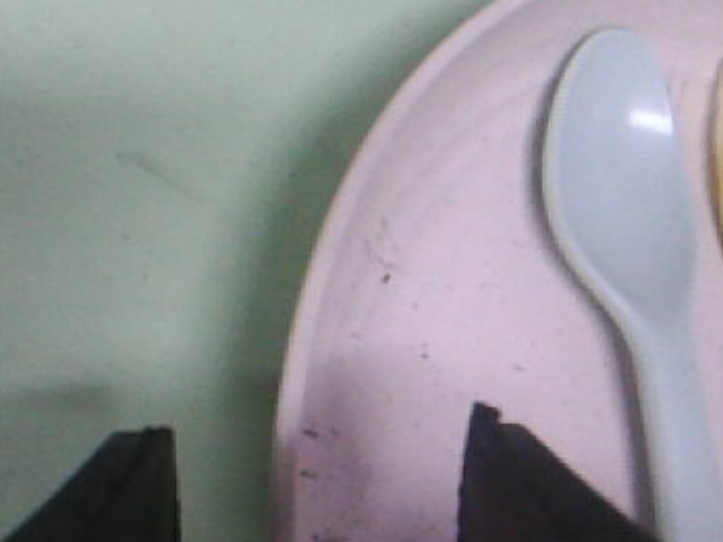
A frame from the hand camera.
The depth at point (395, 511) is 15.6cm.
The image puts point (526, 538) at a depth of 9.9cm.
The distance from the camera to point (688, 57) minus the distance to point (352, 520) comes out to 4.5cm.
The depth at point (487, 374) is 17.1cm.
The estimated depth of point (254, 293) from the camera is 15.7cm.
